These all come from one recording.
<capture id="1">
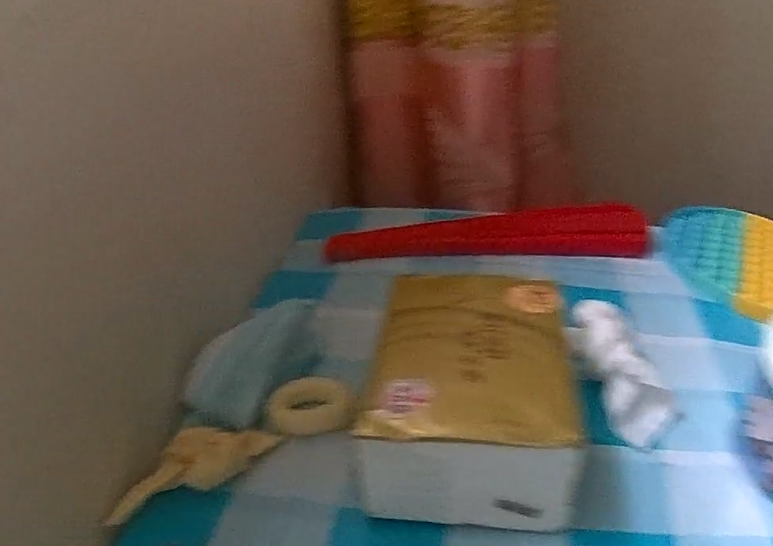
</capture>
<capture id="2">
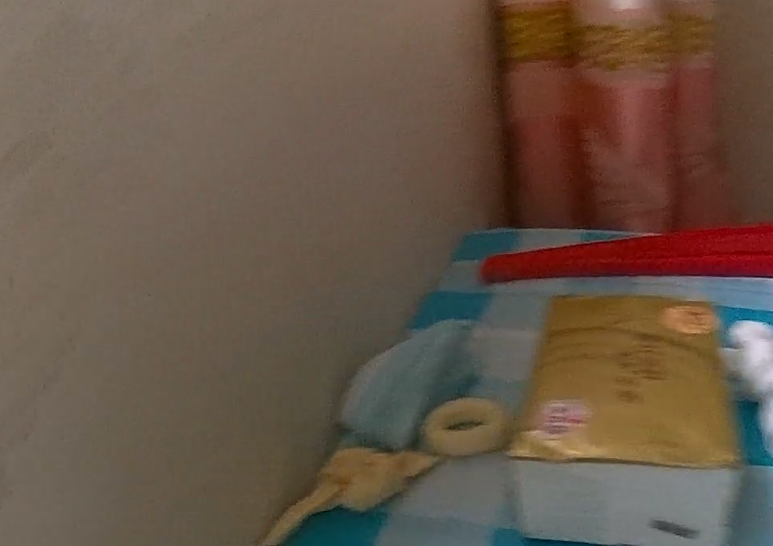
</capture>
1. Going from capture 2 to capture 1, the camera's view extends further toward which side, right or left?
Right
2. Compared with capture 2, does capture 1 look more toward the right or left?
Right
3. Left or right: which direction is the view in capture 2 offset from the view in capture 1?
Left
